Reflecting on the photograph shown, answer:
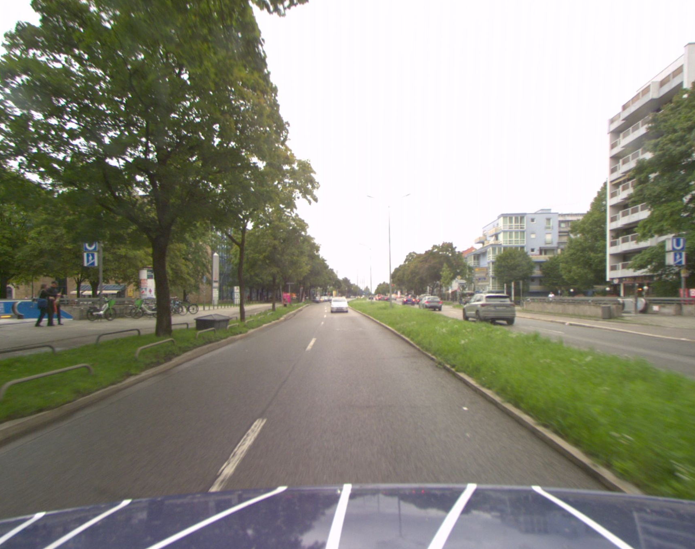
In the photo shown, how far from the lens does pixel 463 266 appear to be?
3020 inches

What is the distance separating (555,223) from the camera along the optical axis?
223 ft

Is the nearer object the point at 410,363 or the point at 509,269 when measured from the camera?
the point at 410,363

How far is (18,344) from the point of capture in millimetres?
10524

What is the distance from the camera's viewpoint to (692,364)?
7.74 meters

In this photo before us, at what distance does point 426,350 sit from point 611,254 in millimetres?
44515

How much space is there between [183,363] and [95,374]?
6.29ft

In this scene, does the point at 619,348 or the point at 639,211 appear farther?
the point at 639,211

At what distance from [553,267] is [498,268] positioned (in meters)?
9.32

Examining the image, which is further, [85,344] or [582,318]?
[582,318]

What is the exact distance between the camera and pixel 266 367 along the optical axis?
870 centimetres

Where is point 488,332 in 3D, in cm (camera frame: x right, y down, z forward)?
(393, 164, 1015)

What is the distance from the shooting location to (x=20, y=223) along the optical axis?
36.1 meters

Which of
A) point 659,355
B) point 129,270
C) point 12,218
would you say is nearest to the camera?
point 659,355

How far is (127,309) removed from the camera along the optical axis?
69.9 feet

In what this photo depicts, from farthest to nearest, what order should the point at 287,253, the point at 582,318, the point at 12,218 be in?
the point at 12,218, the point at 287,253, the point at 582,318

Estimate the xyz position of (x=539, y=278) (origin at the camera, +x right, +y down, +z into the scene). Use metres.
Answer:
(35.35, 0.93, 67.71)

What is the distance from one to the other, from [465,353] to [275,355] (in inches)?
219

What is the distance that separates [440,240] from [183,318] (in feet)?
208

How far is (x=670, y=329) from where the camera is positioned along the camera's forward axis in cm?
1462

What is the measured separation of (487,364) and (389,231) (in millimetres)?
27367

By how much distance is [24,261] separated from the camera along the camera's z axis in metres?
32.1

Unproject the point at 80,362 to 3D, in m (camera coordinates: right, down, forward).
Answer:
(-6.27, 2.09, 8.53)
